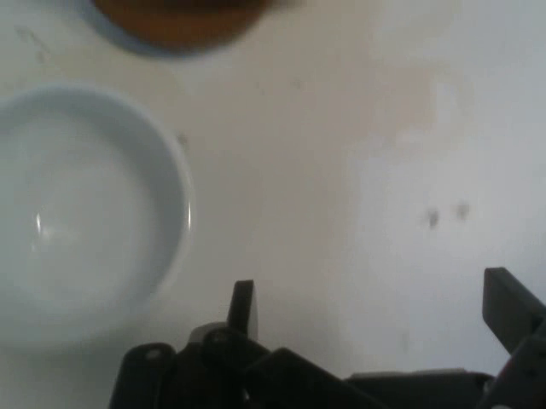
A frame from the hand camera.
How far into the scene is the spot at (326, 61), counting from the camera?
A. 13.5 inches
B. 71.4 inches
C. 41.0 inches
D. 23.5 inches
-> A.
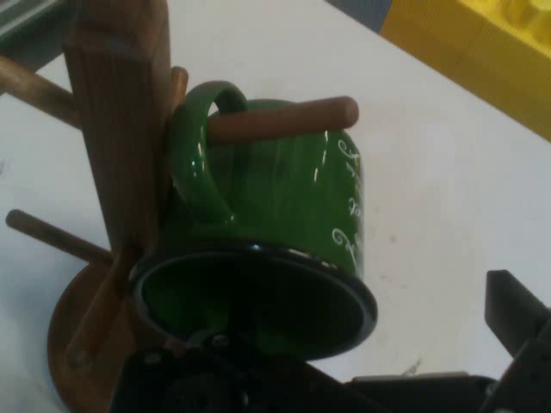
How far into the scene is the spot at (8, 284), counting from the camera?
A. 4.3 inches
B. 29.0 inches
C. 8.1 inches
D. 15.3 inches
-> D.
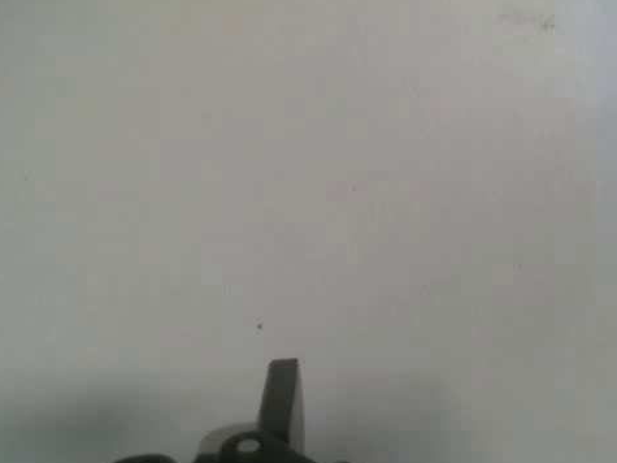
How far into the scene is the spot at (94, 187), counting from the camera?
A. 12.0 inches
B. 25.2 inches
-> A.
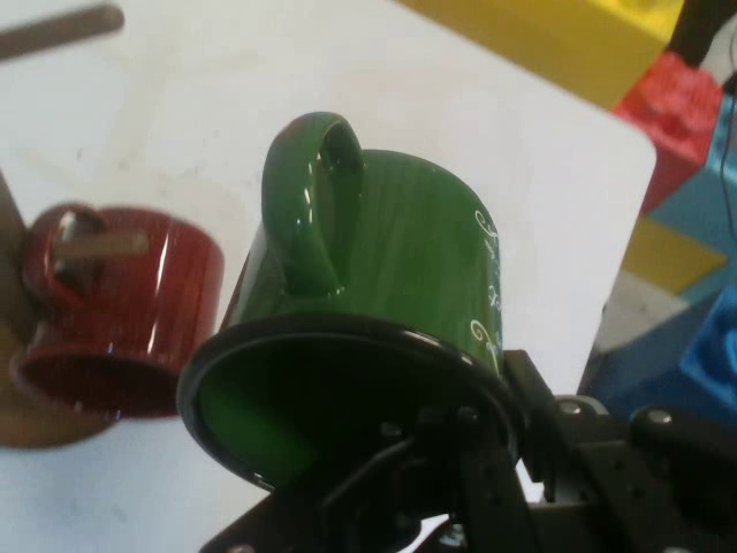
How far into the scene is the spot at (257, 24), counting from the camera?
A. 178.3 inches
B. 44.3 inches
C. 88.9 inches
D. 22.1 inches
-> D.
